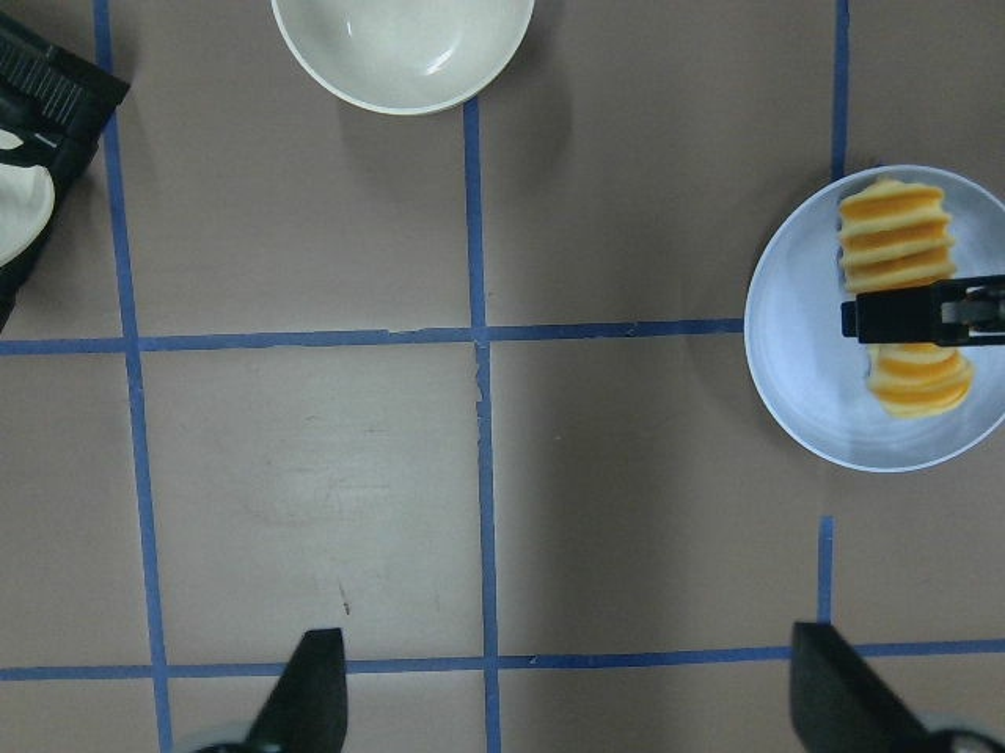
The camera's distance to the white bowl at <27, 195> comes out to 46 cm.
